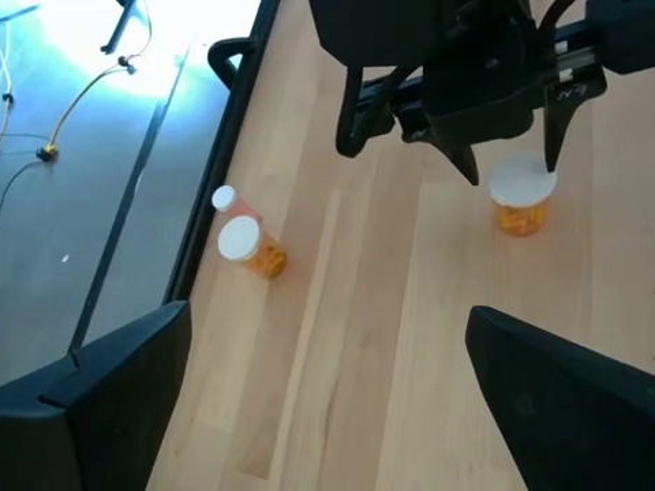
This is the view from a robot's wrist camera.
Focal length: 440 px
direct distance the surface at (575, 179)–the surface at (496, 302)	12.5 centimeters
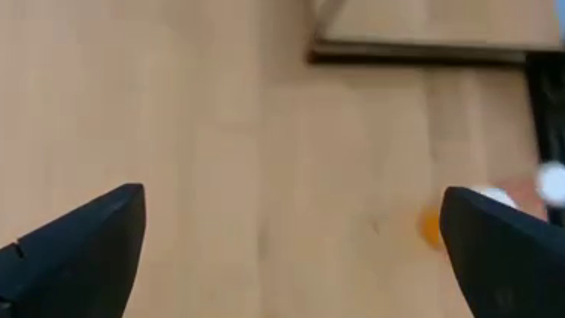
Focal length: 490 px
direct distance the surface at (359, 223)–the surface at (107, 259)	31.5 centimeters
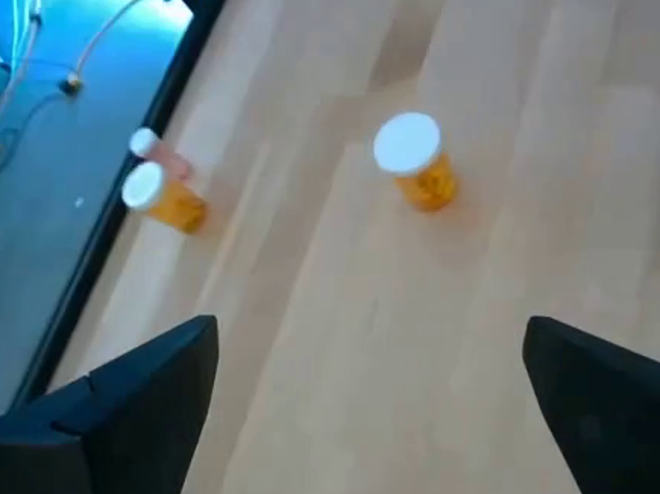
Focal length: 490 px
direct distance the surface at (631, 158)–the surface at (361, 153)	19.8 centimeters
